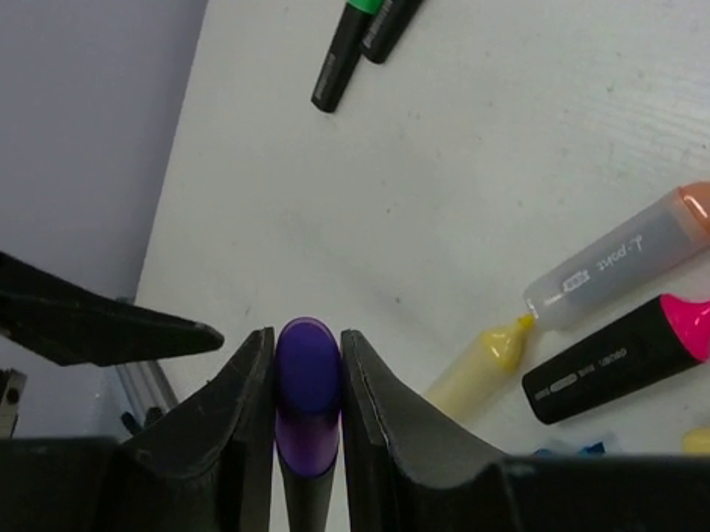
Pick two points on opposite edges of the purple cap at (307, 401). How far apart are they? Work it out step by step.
Real size ≈ 3.9 cm
Opposite edges: (307, 319), (307, 476)
Size in the image = 476 - 319 = 157 px
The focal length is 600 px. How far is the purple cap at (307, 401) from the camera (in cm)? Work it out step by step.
Distance = focal length · real size / size in the image = 600 · 3.9 / 157 = 14.9 cm
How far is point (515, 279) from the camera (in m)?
0.286
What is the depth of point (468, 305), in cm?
30.8
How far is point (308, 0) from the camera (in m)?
0.464
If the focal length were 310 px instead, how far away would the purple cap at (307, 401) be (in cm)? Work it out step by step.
Distance = focal length · real size / size in the image = 310 · 3.9 / 157 = 7.7 cm
